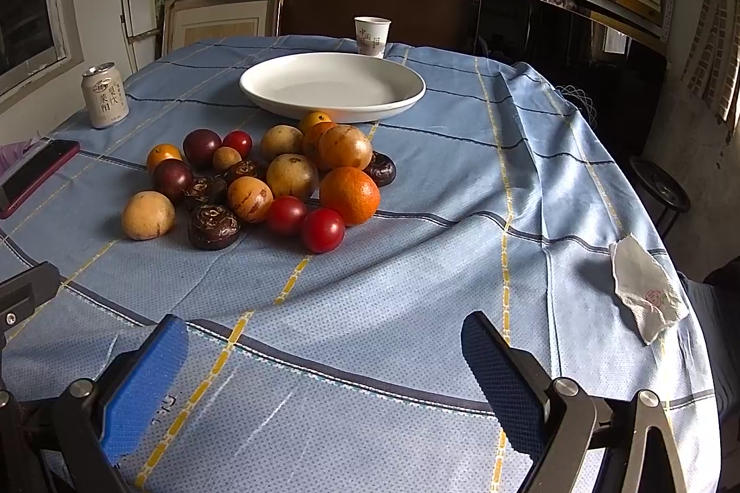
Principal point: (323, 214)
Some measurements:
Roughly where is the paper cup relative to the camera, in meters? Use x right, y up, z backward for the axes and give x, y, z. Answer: (0.088, 0.368, -0.588)
